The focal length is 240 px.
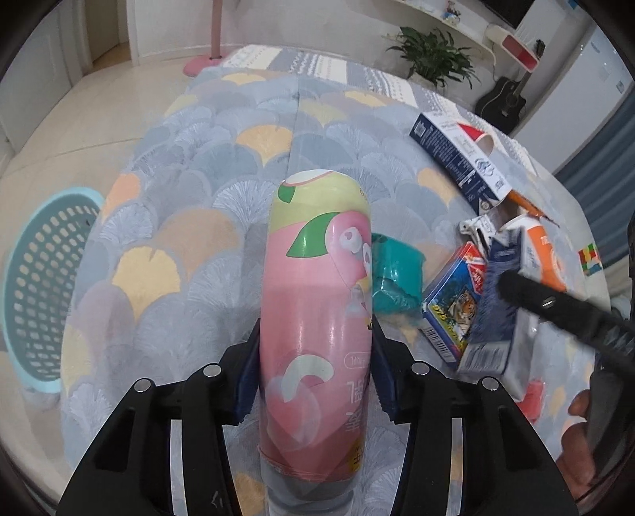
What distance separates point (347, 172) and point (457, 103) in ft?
6.240

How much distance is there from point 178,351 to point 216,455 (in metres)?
0.089

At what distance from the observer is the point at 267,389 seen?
0.083m

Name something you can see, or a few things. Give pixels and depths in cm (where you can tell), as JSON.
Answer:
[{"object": "teal basket", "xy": [43, 286]}, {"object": "patterned tablecloth", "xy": [178, 238], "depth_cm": 13.8}]

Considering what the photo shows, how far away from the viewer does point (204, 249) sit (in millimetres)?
139

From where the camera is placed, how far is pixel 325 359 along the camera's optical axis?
80mm

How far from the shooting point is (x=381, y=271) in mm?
138

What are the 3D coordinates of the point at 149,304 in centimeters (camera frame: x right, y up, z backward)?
(-9.9, -2.5, -11.8)

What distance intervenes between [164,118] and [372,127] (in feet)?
0.722

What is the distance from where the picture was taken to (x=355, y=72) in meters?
0.311

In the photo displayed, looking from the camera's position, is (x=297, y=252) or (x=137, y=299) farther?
(x=137, y=299)

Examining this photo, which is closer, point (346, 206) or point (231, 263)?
point (346, 206)

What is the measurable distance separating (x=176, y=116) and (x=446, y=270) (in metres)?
0.283

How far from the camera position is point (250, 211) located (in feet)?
0.513

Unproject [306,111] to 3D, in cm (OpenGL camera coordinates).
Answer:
(-1.2, 15.5, -21.6)

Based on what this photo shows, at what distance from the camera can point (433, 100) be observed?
13.51 inches

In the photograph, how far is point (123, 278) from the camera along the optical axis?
118mm

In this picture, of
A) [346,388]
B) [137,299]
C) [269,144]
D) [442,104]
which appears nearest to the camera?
[346,388]
